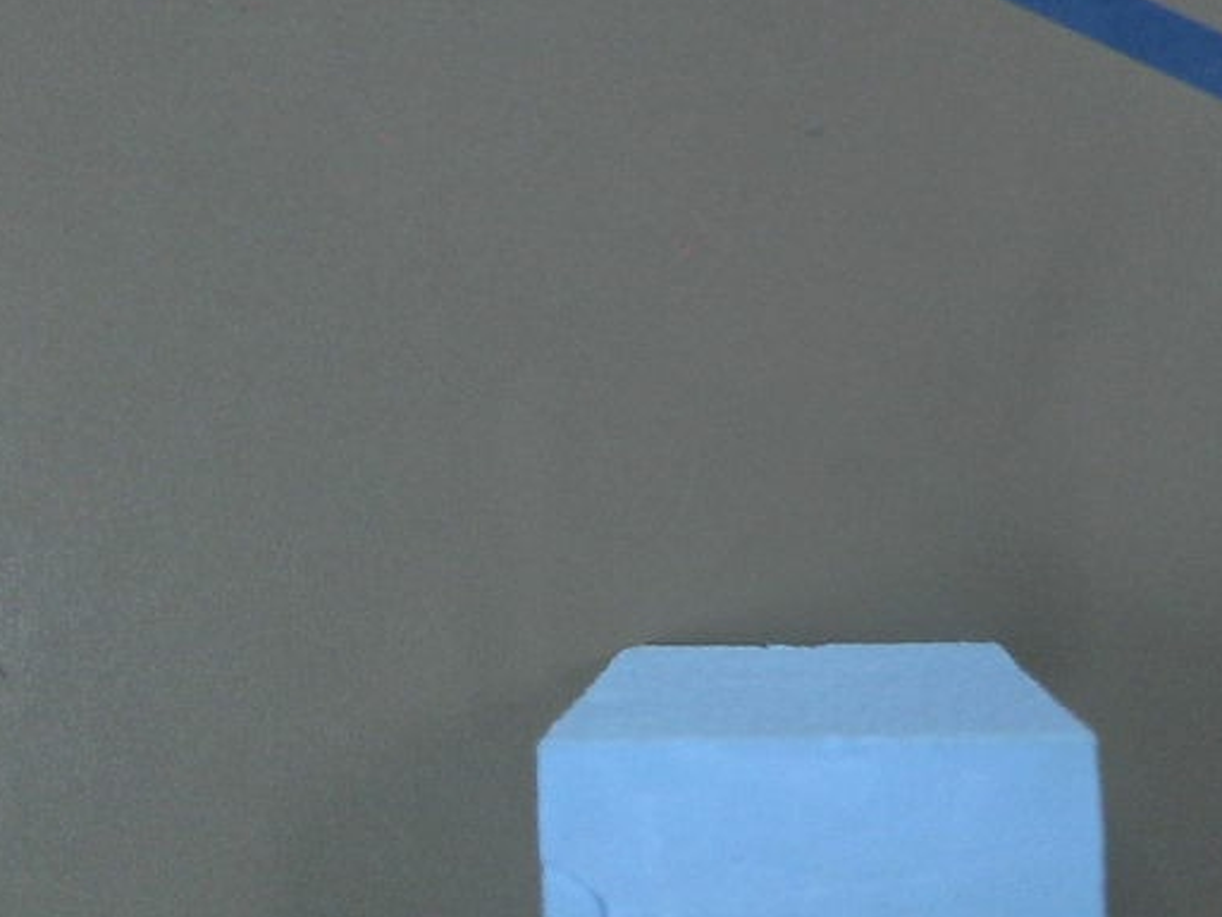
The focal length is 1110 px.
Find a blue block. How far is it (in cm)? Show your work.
Location: (834, 798)
Opposite edges: (540, 799), (1099, 799)
Size in the image = 1099 - 540 = 559 px
Real size ≈ 5.9 cm
Depth = focal length × real size / size in the image = 1110 × 5.9 / 559 = 11.7 cm
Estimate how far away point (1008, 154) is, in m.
0.18
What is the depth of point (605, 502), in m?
0.18
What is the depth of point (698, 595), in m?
0.18
